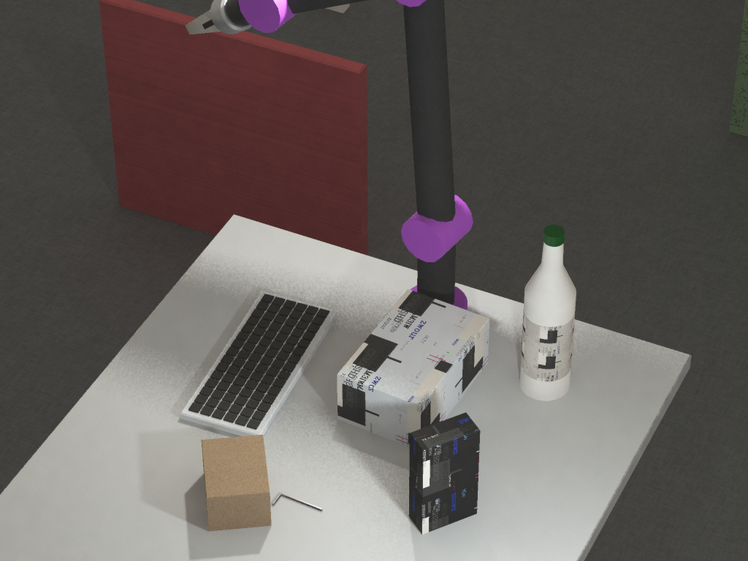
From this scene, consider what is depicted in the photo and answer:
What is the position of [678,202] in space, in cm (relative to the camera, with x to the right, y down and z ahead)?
(69.9, -17.9, 518.6)

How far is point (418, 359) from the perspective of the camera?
131.49 inches

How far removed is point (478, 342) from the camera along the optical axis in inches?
133.72

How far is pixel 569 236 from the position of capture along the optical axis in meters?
5.095

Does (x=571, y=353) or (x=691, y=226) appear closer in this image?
(x=571, y=353)

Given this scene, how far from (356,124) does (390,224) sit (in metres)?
0.480

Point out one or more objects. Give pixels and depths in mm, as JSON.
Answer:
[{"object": "keyboard", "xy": [259, 365], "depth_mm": 3443}, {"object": "hex key", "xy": [296, 500], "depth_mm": 3247}]

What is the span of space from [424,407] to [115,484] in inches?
18.16

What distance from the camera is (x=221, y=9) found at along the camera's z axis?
3357 millimetres

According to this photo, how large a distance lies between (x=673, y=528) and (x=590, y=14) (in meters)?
1.785

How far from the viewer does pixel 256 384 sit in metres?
3.411

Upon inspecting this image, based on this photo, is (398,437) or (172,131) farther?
(172,131)

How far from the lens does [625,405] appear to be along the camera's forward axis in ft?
11.147

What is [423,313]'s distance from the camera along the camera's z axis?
3416 millimetres

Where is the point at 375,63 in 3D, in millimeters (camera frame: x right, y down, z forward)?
(3, -538, 5605)

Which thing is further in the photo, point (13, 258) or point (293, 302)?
point (13, 258)

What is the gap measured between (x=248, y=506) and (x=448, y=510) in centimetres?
28.2

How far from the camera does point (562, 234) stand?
3233 mm
